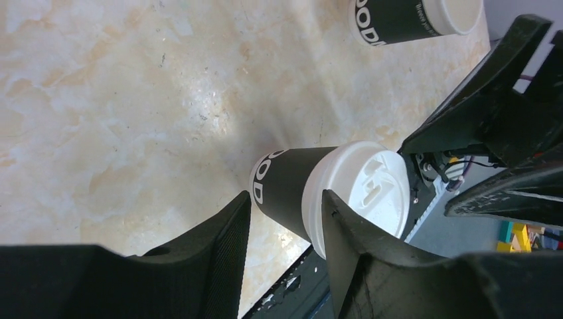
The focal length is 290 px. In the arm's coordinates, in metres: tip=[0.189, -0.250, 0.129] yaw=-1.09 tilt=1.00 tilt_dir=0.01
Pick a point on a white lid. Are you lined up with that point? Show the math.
White lid: pixel (360, 171)
Going straight down, the gripper lands at: (206, 180)
Error right in the picture ≈ 0.049 m
Error up in the picture ≈ 0.013 m
Picture right, in the arm's axes = (cos(yaw), sin(yaw)) = (cos(-1.09), sin(-1.09)) = (0.462, -0.887)
Picture up, in the arm's axes = (-sin(yaw), cos(yaw)) = (0.887, 0.462)
Move = error right × picture right + error up × picture up = 0.049 × (0.462, -0.887) + 0.013 × (0.887, 0.462) = (0.034, -0.037) m
Goal = tip + move = (0.189, -0.250) + (0.034, -0.037) = (0.223, -0.287) m
Length of the move = √(0.034² + (-0.037)²) = 0.050 m
Lined up (within 0.02 m)? 0.050 ≥ 0.02, so no
